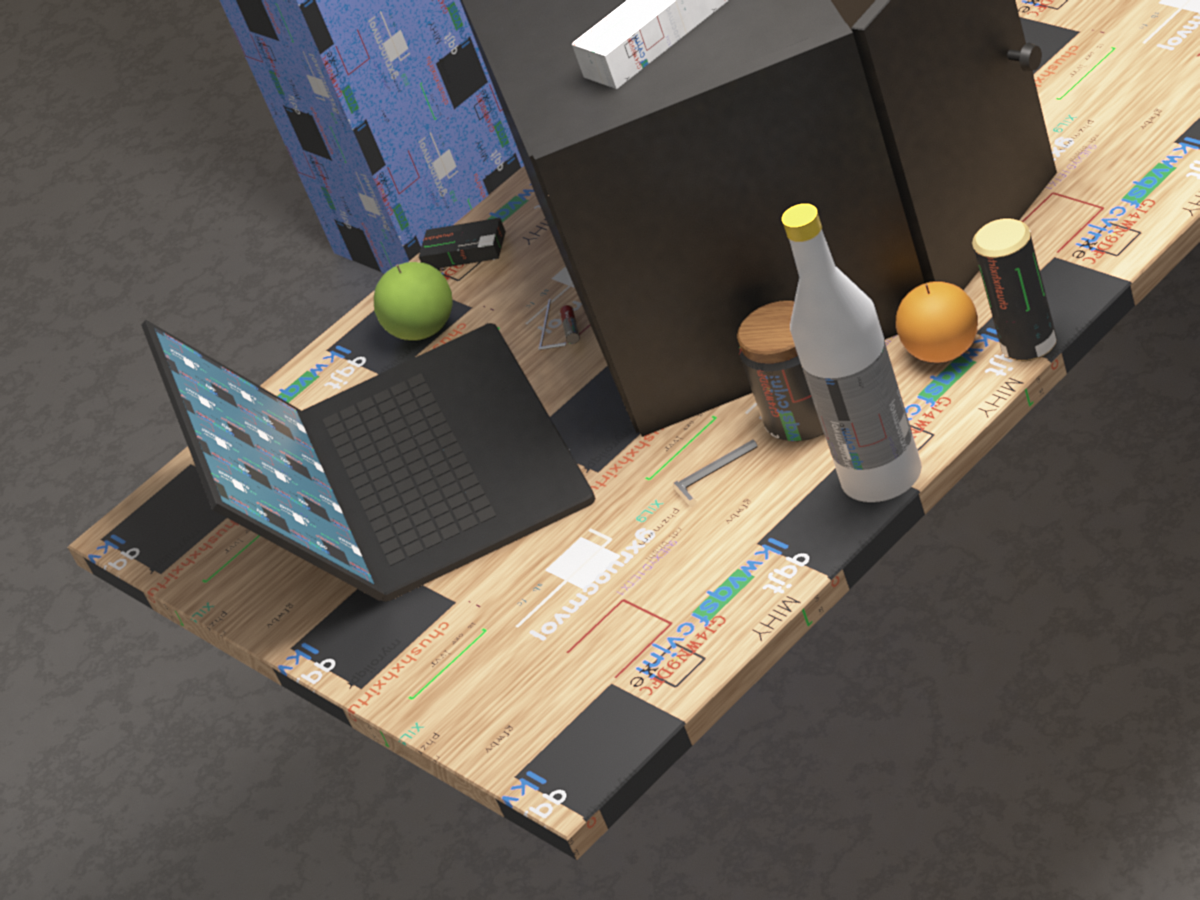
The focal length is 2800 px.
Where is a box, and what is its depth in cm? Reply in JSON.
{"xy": [463, 243], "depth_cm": 299.8}
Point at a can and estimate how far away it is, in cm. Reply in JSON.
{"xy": [1014, 289], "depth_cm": 255.1}
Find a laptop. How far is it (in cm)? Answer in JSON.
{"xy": [380, 460], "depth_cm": 277.0}
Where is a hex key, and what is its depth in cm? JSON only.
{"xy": [710, 470], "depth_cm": 262.0}
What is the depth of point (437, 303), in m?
2.884
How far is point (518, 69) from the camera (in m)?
2.612
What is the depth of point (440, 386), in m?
2.834
